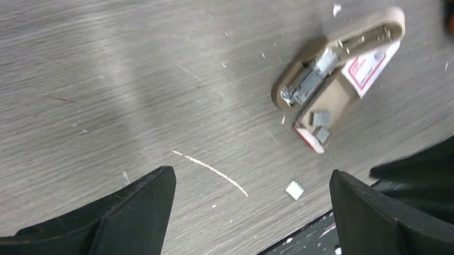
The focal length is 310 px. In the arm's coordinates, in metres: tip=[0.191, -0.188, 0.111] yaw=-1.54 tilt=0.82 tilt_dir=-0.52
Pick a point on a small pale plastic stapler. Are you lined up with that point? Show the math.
Small pale plastic stapler: at (316, 73)
Going straight down, the gripper lands at: (187, 136)
Offset right in the image ≈ 0.100 m
Offset up in the image ≈ 0.047 m
Image right, in the arm's axes = (cos(yaw), sin(yaw)) = (cos(-1.54), sin(-1.54)) = (0.031, -1.000)
Image up, in the arm's axes = (-sin(yaw), cos(yaw)) = (1.000, 0.031)
Move = offset right * image right + offset up * image up = 0.100 * (0.031, -1.000) + 0.047 * (1.000, 0.031) = (0.050, -0.099) m
Goal = tip + move = (0.191, -0.188) + (0.050, -0.099) = (0.241, -0.287) m
Length of the move = sqrt(0.050^2 + (-0.099)^2) = 0.111 m
Lined up (within 0.02 m)? 0.111 >= 0.02, so no
